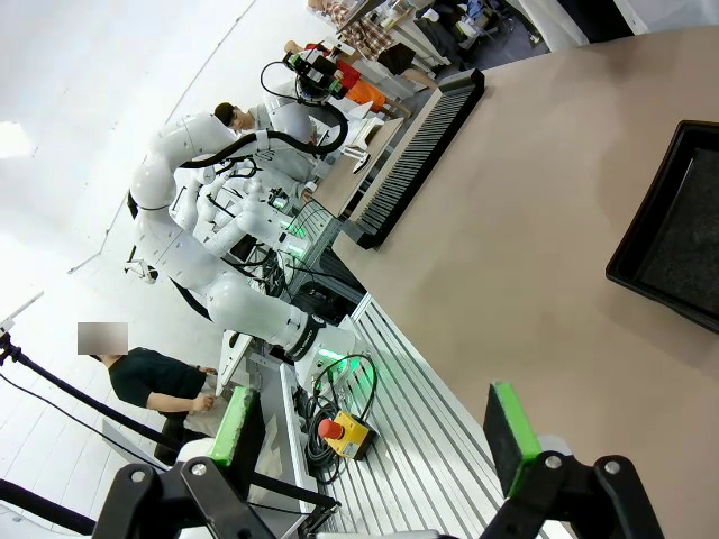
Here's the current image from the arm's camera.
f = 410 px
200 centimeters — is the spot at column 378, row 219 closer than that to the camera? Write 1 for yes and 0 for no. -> 1
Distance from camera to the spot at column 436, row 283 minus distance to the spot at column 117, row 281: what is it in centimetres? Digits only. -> -390.0
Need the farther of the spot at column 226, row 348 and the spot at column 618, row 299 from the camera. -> spot at column 226, row 348
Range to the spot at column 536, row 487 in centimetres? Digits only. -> 8.2
